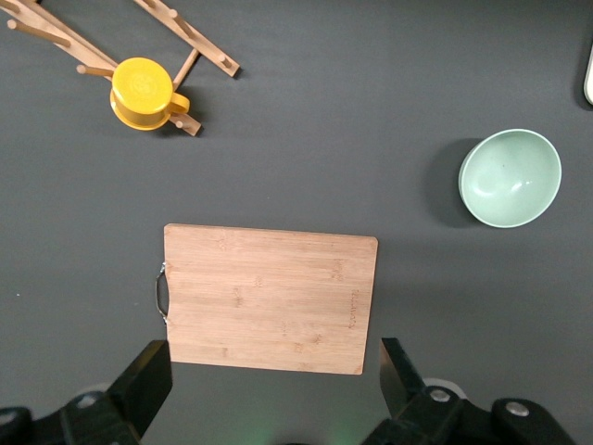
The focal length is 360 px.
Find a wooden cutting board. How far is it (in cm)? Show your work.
Pixel: (262, 298)
Opposite edges: (168, 292), (370, 306)
Apparent size = sqrt((370 - 168)**2 + (306 - 292)**2) = 202 px
True size ~ 32.6 cm
Distance from the camera = focal length * true size / apparent size = 360 * 32.6 / 202 = 58.1 cm
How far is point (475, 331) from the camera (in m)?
0.594
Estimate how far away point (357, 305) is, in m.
0.575
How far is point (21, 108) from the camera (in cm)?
52.9
